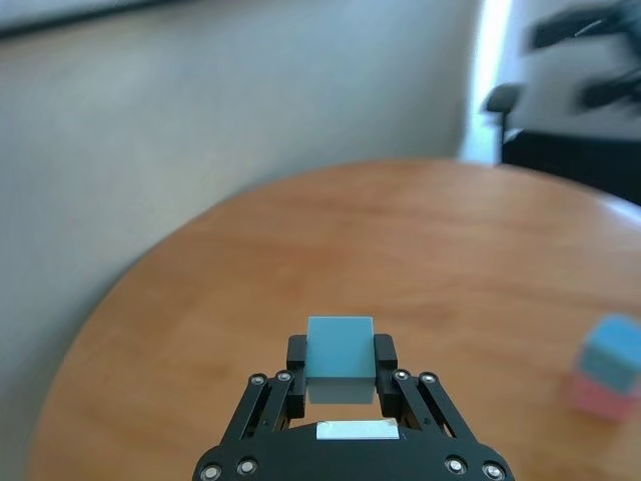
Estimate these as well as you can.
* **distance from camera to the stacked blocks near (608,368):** 229 millimetres
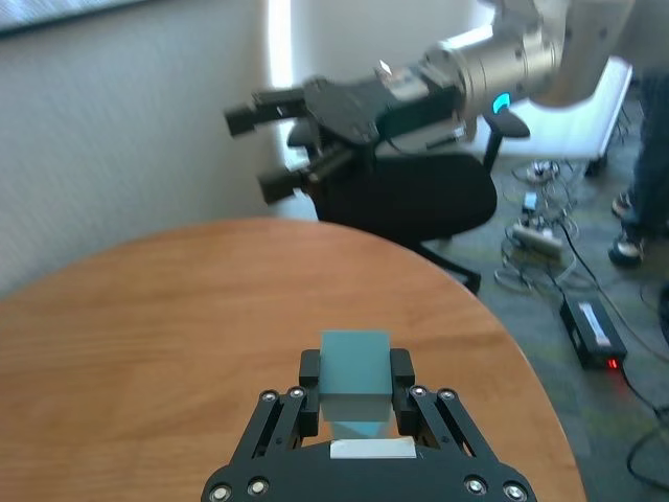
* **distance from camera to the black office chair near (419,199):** 1180 millimetres
